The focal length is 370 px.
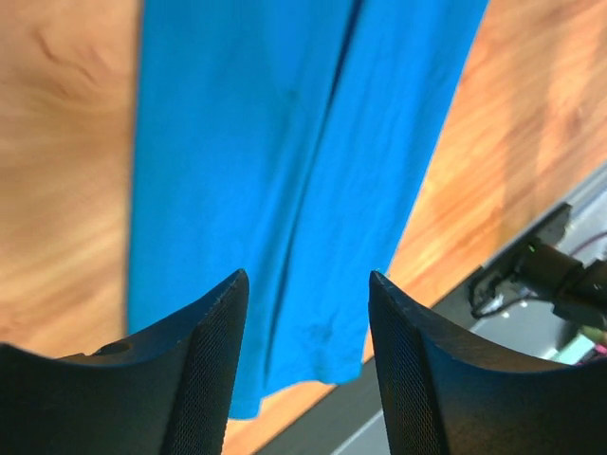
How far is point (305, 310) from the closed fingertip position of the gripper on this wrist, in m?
0.161

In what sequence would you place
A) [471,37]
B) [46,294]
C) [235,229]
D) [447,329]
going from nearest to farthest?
[447,329], [46,294], [235,229], [471,37]

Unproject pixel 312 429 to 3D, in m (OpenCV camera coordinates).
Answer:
(0.003, 0.221, 0.407)

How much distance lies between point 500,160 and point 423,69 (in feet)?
0.557

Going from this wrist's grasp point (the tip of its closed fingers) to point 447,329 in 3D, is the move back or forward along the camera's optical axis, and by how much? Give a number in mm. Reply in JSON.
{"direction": "back", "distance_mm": 59}

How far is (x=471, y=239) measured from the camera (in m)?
0.414

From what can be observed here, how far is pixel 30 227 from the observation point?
0.172 m

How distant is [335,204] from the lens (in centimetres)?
26.7

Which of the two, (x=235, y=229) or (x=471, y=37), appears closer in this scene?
(x=235, y=229)

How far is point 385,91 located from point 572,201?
0.434 meters

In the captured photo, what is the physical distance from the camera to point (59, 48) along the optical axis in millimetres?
149

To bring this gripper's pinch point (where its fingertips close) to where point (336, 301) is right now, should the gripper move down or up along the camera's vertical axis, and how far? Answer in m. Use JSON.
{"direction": "down", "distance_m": 0.042}

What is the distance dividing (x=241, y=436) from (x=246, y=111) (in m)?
0.297

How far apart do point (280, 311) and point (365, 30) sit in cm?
20.0

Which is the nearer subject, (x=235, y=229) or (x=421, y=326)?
(x=421, y=326)

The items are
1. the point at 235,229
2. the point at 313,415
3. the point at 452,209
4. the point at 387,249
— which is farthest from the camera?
the point at 313,415

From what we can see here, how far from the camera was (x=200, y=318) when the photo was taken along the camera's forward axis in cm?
9.4

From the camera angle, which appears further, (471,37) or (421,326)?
(471,37)

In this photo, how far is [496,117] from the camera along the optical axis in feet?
1.098

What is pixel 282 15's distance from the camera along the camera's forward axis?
0.185 meters

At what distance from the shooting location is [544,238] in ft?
1.649

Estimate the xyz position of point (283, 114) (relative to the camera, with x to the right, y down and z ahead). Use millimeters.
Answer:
(-15, -66, 212)

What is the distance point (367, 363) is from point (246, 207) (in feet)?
0.863

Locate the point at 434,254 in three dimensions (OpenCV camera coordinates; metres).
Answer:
(0.130, 0.025, 0.384)

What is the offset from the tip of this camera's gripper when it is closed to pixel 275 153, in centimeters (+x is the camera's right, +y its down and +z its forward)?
(-1.9, -6.7, 7.3)

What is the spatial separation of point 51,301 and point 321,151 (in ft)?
0.572

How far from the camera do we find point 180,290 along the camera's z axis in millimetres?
232
